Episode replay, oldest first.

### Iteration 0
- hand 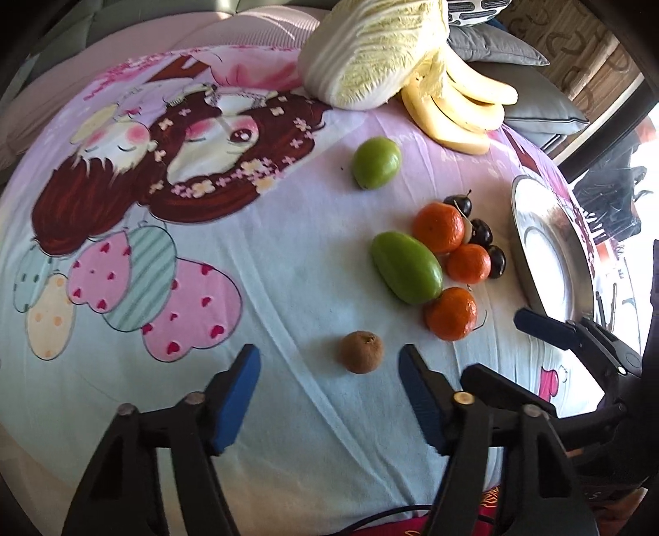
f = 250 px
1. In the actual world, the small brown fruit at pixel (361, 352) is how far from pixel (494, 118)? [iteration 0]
Approx. 33.8 centimetres.

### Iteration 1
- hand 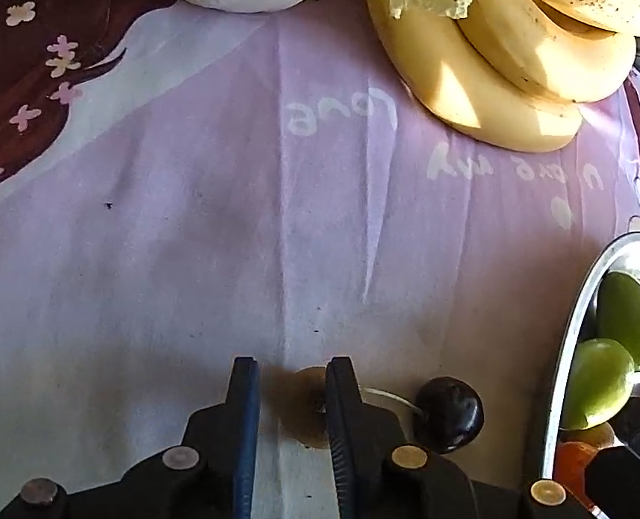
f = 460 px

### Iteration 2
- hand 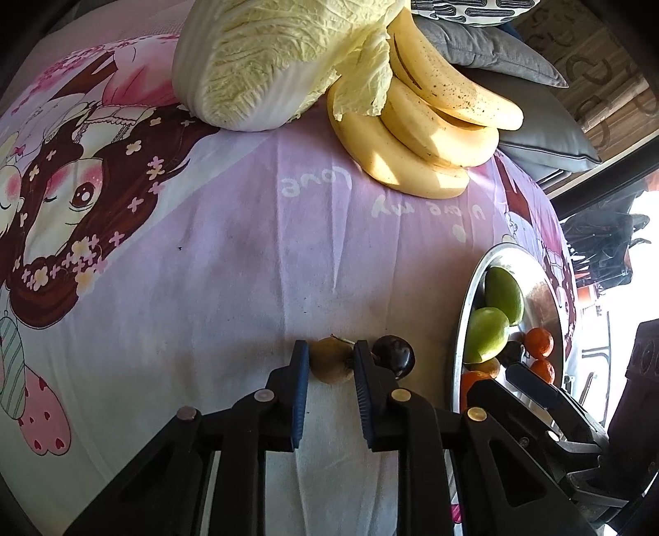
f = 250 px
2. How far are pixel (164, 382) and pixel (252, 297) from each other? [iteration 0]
Approx. 7.6 centimetres.
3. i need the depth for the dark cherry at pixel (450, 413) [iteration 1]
Approx. 15.1 centimetres.
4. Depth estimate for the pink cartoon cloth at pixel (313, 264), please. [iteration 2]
Approx. 14.8 centimetres.
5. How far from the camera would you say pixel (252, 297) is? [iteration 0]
Approx. 14.6 centimetres.
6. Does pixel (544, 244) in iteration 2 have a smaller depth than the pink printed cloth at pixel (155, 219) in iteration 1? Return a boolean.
False
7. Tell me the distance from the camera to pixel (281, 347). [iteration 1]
Approx. 14.7 centimetres.
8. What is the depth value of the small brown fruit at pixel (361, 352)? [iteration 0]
Approx. 13.3 centimetres.
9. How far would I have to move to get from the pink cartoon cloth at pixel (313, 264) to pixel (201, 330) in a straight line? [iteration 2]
Approx. 7.4 centimetres.
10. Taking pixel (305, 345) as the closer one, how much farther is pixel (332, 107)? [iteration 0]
Approx. 8.3 centimetres.
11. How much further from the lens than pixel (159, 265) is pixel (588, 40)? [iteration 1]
Approx. 4.9 centimetres.
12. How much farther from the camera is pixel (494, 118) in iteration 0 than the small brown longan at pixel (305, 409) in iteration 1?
8.5 centimetres.
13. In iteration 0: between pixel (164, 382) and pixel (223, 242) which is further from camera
Pixel (223, 242).
